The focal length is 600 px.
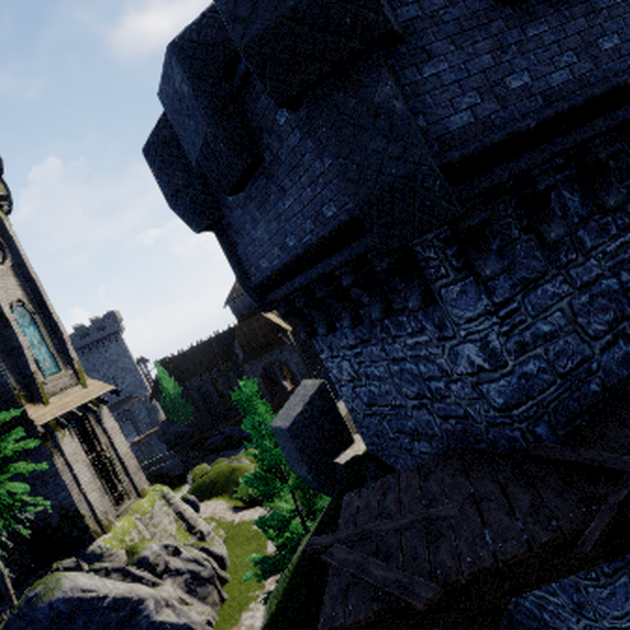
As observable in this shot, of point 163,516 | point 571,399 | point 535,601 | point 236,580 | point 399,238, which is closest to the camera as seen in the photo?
point 399,238

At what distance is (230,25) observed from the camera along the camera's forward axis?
575cm

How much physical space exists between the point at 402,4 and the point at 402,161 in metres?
1.65

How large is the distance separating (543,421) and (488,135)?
3111mm

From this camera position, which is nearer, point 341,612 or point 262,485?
point 341,612

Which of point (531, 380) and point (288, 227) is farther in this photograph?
point (288, 227)

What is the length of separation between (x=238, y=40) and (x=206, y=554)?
28.8 meters

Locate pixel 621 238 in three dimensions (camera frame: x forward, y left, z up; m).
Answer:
(7.25, -3.72, 0.93)

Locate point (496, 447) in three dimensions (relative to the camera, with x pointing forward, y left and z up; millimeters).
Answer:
(7065, -2142, -1564)

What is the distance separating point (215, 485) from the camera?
1727 inches

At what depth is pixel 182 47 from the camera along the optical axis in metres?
7.60

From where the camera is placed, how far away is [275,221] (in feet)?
27.7

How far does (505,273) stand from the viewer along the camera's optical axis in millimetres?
6613

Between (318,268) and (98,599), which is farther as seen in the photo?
(98,599)

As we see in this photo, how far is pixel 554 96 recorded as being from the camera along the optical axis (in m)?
6.55

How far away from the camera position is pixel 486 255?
6409 mm

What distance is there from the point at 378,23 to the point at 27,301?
2800 cm

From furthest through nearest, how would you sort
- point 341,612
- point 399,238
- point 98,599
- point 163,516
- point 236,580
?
1. point 163,516
2. point 236,580
3. point 98,599
4. point 399,238
5. point 341,612

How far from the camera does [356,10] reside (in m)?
5.45

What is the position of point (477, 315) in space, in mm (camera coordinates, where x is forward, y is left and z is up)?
(6451, -1757, 2)

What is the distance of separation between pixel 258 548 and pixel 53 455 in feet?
38.3

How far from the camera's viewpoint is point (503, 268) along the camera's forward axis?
6.39 m

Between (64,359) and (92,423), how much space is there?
137 inches
